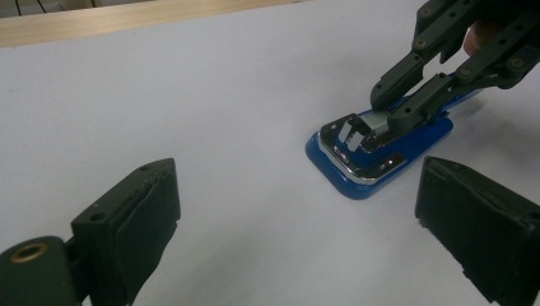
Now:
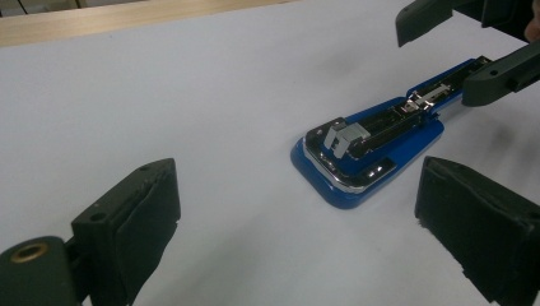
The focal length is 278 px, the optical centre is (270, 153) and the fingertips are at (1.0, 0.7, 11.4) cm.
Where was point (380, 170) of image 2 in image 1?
[391, 163]
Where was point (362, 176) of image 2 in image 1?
[374, 168]
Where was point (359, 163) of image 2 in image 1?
[372, 156]
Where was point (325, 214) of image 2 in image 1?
[336, 205]
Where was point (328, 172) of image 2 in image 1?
[341, 165]
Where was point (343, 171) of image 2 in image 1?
[356, 163]
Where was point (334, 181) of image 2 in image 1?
[347, 173]
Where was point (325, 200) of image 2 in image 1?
[338, 191]
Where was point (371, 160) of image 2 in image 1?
[383, 153]
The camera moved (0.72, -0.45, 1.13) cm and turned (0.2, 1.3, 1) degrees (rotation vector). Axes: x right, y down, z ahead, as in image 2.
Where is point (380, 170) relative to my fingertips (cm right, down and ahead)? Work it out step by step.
In image 1: (391, 163)
Lens distortion: small
Without the rotation = (391, 163) rotated by (-0.2, -1.3, -1) degrees = (384, 162)
Parallax in y = 162 - 170 = -8 px, too small to triangulate
Estimated depth ≈ 17.6 cm
Right of the camera = (x - centre x) * depth / focal length = (380 - 270) * 17.6 / 278 = 7.0 cm
Down from the camera = (y - centre y) * depth / focal length = (170 - 153) * 17.6 / 278 = 1.1 cm
From the fingertips = (right, down, depth) - fingertips = (7.0, 1.1, 17.6) - (1.0, 0.7, 11.4) = (6.0, 0.4, 6.2) cm
Would the fingertips close on that exact spot? no
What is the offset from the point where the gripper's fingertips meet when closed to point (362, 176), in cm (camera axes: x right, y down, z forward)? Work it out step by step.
In image 1: (374, 168)
Lens distortion: small
Without the rotation = (374, 168) rotated by (-0.2, -1.3, -1) degrees = (367, 167)
Parallax in y = 167 - 176 = -9 px, too small to triangulate
Estimated depth ≈ 17.0 cm
Right of the camera = (x - centre x) * depth / focal length = (362 - 270) * 17.0 / 278 = 5.6 cm
Down from the camera = (y - centre y) * depth / focal length = (176 - 153) * 17.0 / 278 = 1.4 cm
From the fingertips = (right, down, depth) - fingertips = (5.6, 1.4, 17.0) - (1.0, 0.7, 11.4) = (4.6, 0.7, 5.6) cm
Would the fingertips close on that exact spot? no
